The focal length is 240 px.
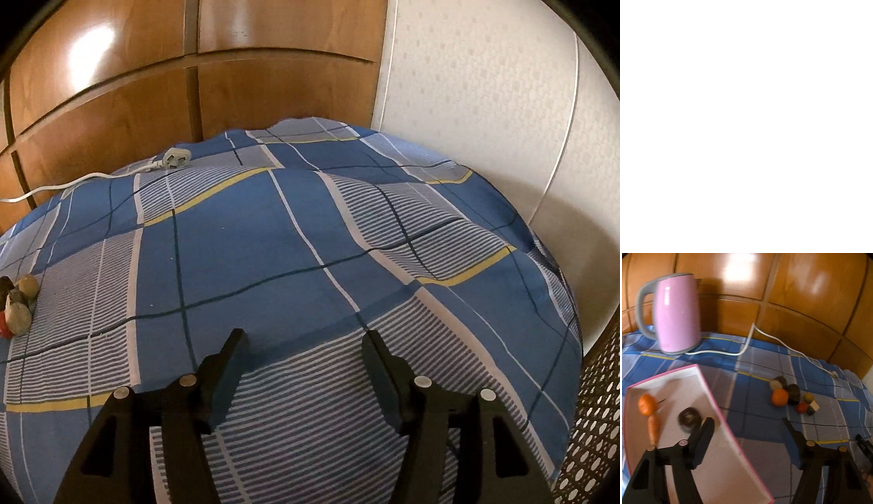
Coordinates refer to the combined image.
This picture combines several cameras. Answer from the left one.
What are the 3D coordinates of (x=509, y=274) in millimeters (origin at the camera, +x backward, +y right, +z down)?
(-149, 175, 4)

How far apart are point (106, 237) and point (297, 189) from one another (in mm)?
183

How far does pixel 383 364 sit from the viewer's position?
8.3 cm

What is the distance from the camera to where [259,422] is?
0.289 ft

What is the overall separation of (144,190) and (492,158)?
1.551 feet

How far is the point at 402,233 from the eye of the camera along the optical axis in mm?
173

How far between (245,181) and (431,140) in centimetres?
37.4

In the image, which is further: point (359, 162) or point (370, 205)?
point (359, 162)

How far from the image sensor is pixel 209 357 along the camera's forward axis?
0.087 meters

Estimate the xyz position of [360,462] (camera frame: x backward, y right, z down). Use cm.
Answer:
(-7.6, 2.4, 8.3)

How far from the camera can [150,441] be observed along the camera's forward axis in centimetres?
7.1

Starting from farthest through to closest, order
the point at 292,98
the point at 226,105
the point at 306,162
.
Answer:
the point at 292,98, the point at 226,105, the point at 306,162

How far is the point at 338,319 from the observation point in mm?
127

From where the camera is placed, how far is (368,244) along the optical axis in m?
0.172

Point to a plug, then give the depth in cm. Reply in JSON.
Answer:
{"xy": [177, 159], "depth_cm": 23.7}

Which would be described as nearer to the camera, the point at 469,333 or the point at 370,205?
the point at 469,333

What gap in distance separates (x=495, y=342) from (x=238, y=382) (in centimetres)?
13.6

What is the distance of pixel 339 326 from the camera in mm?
124
